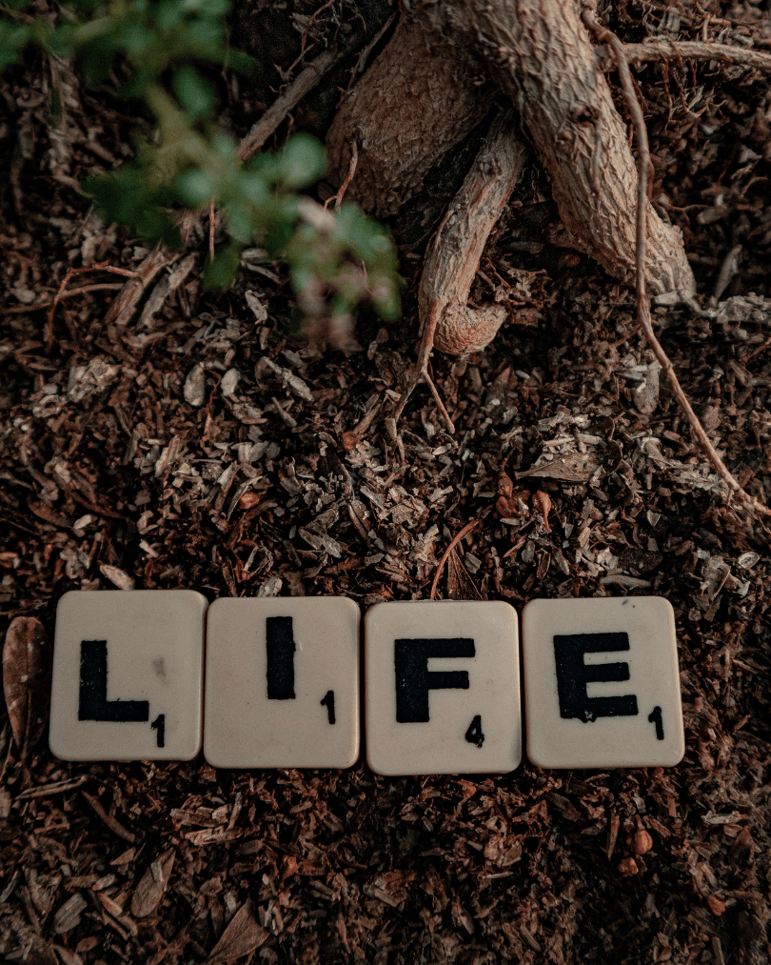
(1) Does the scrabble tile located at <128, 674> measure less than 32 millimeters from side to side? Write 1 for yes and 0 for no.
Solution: 1
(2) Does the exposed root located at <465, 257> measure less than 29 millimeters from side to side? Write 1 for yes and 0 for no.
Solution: 1
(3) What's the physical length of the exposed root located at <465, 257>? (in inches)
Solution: Maybe 1.6 inches.
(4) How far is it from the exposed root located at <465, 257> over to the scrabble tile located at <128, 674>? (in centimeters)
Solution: Estimated: 6.6 centimeters.
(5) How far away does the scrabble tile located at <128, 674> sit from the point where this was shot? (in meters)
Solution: It's roughly 0.107 meters from the lens.
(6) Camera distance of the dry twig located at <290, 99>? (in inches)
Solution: The depth is 4.4 inches.
